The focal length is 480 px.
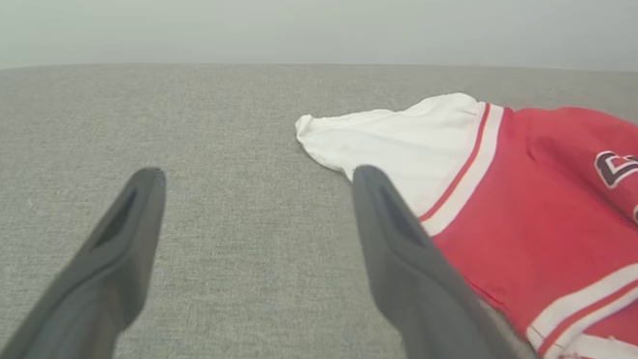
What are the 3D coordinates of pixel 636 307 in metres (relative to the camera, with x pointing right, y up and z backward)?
(0.152, -0.061, -0.242)

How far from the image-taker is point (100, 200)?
28.6cm

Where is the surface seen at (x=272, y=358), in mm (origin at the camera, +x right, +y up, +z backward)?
(-21, -80, -218)

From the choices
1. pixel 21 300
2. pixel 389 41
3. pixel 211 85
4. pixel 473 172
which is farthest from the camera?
pixel 389 41

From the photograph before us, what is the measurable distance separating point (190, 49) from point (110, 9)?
0.120m

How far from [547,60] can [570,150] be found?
467mm

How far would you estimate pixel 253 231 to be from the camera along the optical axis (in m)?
0.274

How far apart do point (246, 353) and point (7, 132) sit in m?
0.276

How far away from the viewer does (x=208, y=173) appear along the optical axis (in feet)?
1.028

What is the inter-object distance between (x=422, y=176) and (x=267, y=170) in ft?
0.334

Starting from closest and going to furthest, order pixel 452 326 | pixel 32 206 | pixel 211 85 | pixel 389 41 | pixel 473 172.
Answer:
pixel 452 326 < pixel 32 206 < pixel 473 172 < pixel 211 85 < pixel 389 41

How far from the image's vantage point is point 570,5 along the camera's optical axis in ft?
2.189

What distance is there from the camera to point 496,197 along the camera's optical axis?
29.8 cm

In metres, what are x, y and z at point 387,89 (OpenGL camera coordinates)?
(0.063, 0.084, -0.448)

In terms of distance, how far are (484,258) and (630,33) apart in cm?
61.9

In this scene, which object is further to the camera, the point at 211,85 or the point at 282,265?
the point at 211,85

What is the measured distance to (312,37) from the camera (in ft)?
2.166

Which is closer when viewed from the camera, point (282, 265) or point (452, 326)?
point (452, 326)

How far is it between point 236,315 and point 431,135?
204 millimetres

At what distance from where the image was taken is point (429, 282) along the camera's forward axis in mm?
75

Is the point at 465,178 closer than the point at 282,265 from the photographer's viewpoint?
No

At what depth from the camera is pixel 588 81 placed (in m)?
0.485

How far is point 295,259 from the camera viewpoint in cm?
26.0
